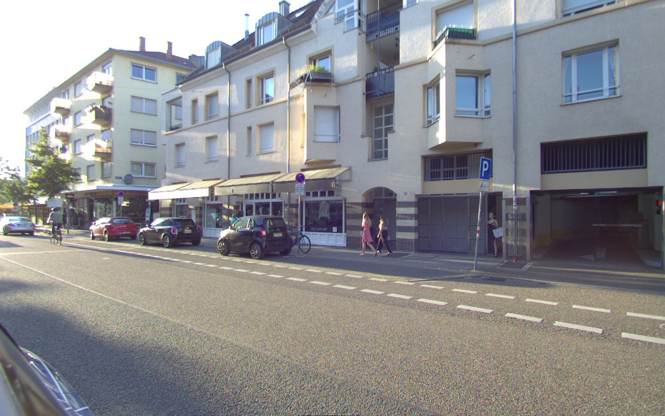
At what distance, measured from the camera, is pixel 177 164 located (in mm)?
25514

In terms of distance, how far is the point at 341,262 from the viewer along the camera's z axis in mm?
11615

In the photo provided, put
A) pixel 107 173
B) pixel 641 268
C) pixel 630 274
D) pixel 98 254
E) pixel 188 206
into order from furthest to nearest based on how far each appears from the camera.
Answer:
pixel 107 173 > pixel 188 206 > pixel 98 254 > pixel 641 268 > pixel 630 274

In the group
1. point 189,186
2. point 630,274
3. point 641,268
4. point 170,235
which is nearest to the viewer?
point 630,274

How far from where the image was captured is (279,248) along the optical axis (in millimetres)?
12779

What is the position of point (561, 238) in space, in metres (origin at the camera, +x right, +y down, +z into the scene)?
(12.39, 1.63, 18.31)

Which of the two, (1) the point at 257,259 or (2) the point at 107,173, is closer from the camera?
(1) the point at 257,259

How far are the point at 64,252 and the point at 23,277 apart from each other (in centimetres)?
668

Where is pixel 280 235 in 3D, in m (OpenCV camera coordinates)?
(-1.77, 1.05, 12.93)

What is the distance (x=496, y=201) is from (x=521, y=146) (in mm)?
3628

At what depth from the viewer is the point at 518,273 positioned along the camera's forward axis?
9391mm

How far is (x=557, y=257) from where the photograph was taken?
12.0 metres

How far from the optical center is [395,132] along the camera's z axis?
14.3 m

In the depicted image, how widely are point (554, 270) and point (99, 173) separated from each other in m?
38.4

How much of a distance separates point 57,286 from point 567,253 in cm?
1613

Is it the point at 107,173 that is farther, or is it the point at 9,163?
the point at 9,163

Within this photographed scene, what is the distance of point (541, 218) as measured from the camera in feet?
49.7

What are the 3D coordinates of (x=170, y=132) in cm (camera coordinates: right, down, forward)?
(-1171, -536, 2580)

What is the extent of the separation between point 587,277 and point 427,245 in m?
6.48

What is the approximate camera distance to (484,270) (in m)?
9.88

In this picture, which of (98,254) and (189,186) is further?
(189,186)

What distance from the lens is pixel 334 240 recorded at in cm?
1646

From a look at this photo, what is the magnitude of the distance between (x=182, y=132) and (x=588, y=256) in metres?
24.3
